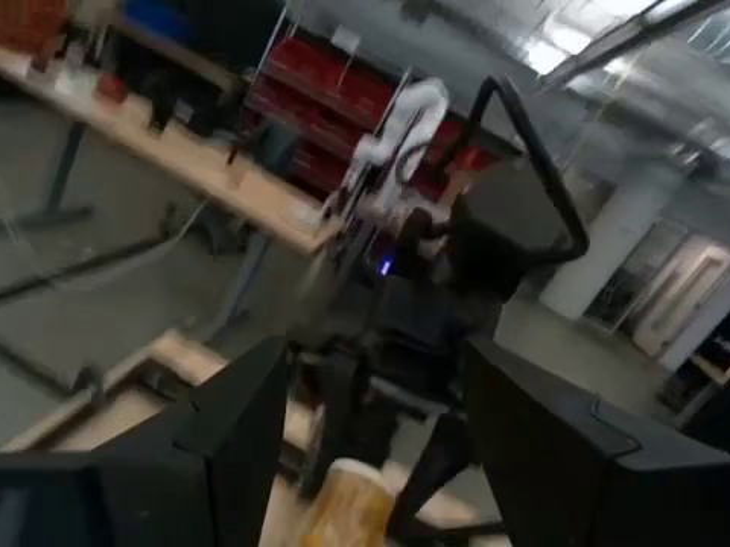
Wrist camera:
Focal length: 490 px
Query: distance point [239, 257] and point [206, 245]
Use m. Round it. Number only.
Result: 0.3
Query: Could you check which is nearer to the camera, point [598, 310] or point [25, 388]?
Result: point [25, 388]
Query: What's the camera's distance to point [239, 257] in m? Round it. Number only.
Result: 3.8
